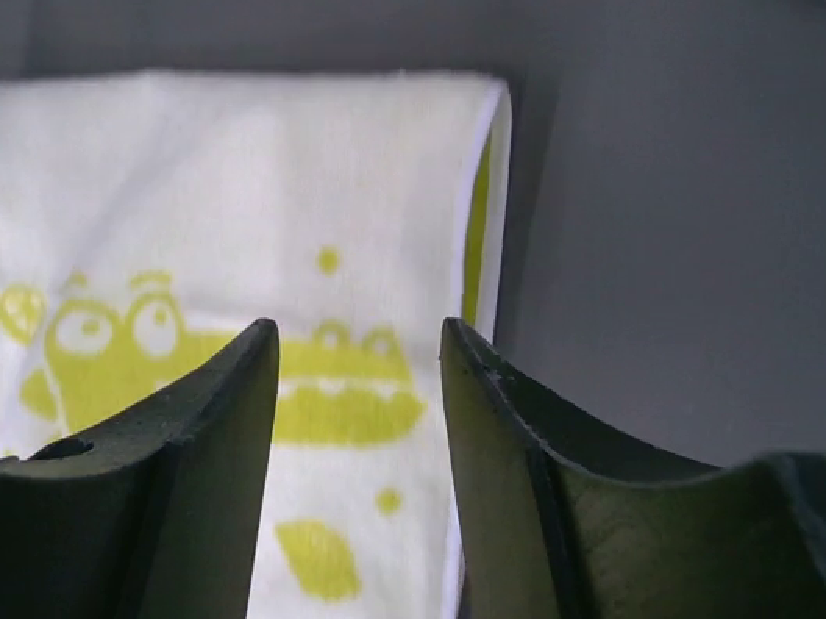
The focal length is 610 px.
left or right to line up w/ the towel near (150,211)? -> Left.
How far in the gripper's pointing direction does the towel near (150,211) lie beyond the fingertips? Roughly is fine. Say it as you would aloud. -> Nine centimetres.
